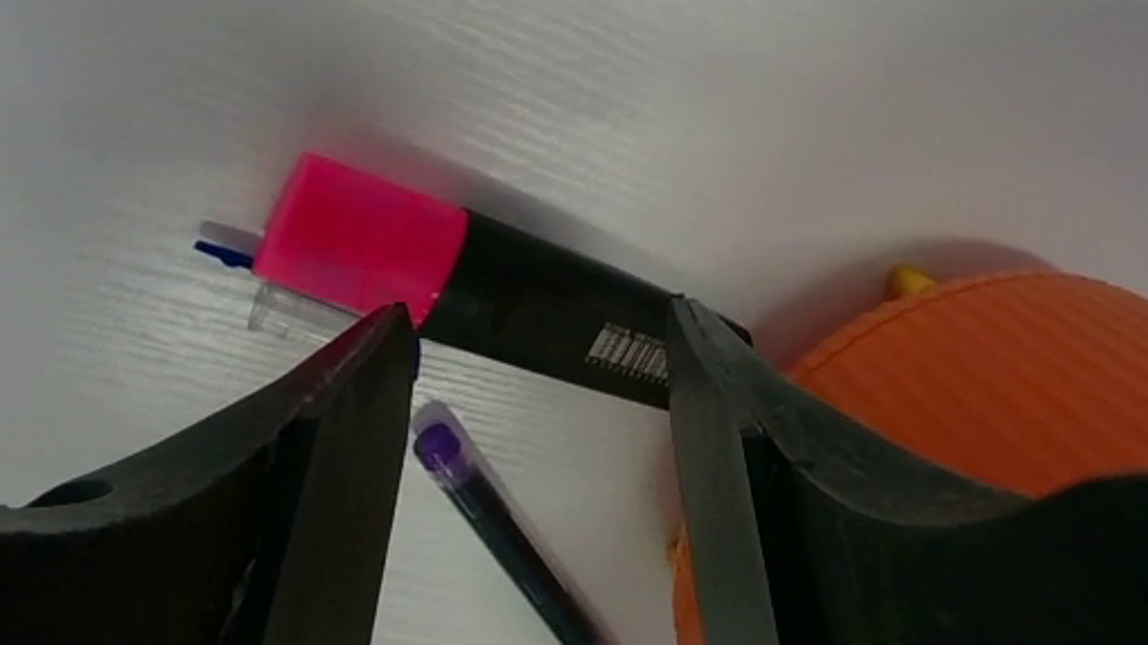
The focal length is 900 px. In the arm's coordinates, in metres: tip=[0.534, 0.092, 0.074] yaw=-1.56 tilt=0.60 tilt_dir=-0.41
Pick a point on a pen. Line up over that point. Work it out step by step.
Pen: pixel (443, 452)
Where the gripper would land: (506, 253)
Gap right in the image ≈ -0.015 m
Gap up in the image ≈ -0.050 m
Image right, in the arm's axes = (cos(yaw), sin(yaw)) = (cos(-1.56), sin(-1.56)) = (0.011, -1.000)
Image up, in the arm's axes = (-sin(yaw), cos(yaw)) = (1.000, 0.011)
Move = gap right · image right + gap up · image up = -0.015 · (0.011, -1.000) + (-0.050) · (1.000, 0.011) = (-0.050, 0.014) m
Target = tip + move = (0.534, 0.092) + (-0.050, 0.014) = (0.484, 0.106) m
Distance to move = √((-0.050)² + 0.014²) = 0.052 m
Lined up before the move (within 0.02 m)? 0.052 ≥ 0.02, so no
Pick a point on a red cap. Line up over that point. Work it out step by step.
Red cap: pixel (352, 240)
Where the gripper would land: (506, 253)
Gap right in the image ≈ -0.029 m
Gap up in the image ≈ 0.006 m
Image right, in the arm's axes = (cos(yaw), sin(yaw)) = (cos(-1.56), sin(-1.56)) = (0.011, -1.000)
Image up, in the arm's axes = (-sin(yaw), cos(yaw)) = (1.000, 0.011)
Move = gap right · image right + gap up · image up = -0.029 · (0.011, -1.000) + 0.006 · (1.000, 0.011) = (0.006, 0.029) m
Target = tip + move = (0.534, 0.092) + (0.006, 0.029) = (0.540, 0.121) m
Distance to move = √(0.006² + 0.029²) = 0.030 m
Lined up before the move (within 0.02 m)? 0.030 ≥ 0.02, so no
